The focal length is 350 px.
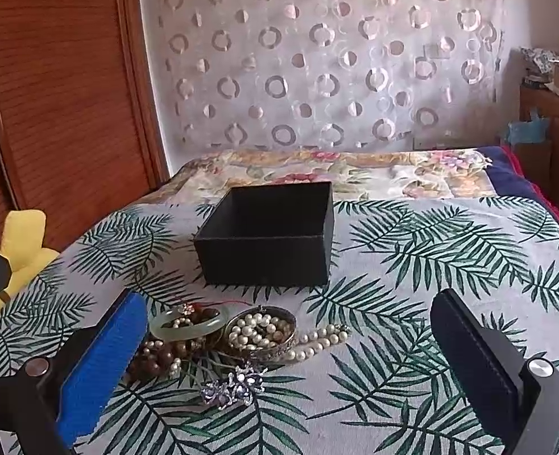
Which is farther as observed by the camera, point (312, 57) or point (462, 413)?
point (312, 57)

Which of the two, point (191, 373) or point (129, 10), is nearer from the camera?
point (191, 373)

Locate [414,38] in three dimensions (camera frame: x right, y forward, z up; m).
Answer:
(0.803, 1.743, 1.104)

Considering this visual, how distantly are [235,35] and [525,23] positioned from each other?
1.876m

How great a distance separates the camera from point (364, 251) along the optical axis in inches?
14.62

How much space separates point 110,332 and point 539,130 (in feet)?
6.642

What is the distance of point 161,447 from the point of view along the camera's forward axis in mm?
196

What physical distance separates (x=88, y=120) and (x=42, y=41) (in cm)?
35.0

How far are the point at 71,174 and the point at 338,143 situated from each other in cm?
162.6

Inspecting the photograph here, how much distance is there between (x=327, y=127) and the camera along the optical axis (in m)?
2.147

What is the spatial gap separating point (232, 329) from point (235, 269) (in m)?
0.082

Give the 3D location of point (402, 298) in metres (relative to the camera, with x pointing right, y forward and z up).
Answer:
(0.110, 0.298, -0.065)

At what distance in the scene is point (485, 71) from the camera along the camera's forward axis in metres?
1.705

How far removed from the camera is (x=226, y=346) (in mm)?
261

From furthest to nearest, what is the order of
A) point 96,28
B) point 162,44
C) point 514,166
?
point 162,44 > point 514,166 > point 96,28

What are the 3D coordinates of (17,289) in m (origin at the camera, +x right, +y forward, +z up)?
(-0.532, 0.559, -0.139)

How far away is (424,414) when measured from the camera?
194 millimetres

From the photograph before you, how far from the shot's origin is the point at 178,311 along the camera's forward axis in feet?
1.010

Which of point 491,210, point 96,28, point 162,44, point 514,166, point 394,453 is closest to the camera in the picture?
point 394,453

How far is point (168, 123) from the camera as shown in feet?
7.723

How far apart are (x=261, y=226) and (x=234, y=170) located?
1.061 metres

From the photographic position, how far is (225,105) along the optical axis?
2.215 m

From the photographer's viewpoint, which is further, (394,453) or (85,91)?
(85,91)
